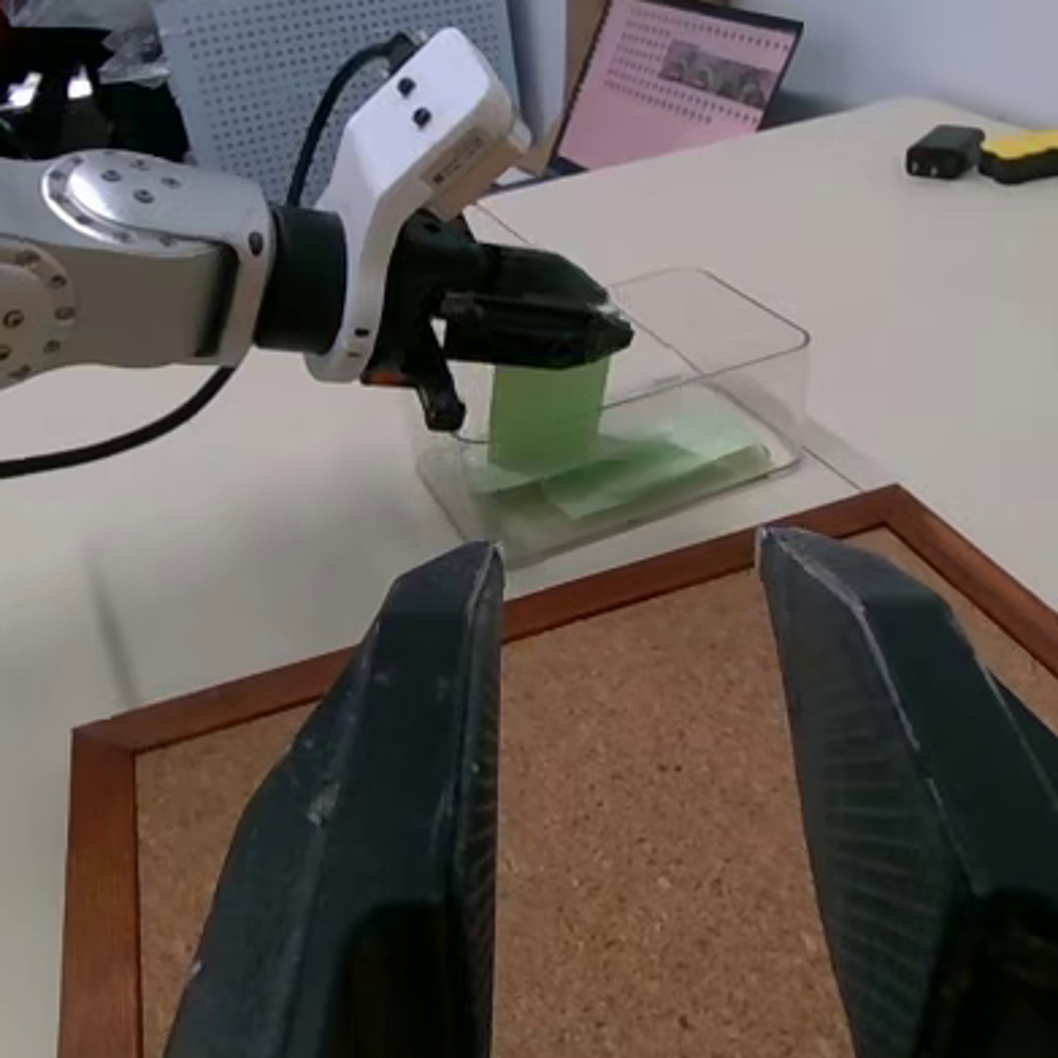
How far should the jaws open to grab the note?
roughly 4 centimeters

